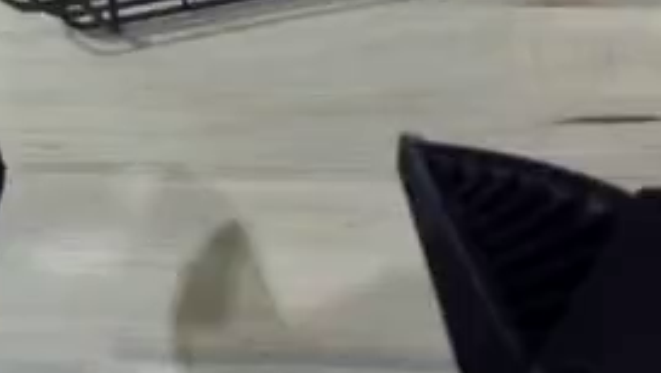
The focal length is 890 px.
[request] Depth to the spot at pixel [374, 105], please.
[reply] 45.9 centimeters.
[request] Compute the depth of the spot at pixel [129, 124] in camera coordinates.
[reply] 45.2 centimeters.
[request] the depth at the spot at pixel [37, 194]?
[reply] 44.5 centimeters.
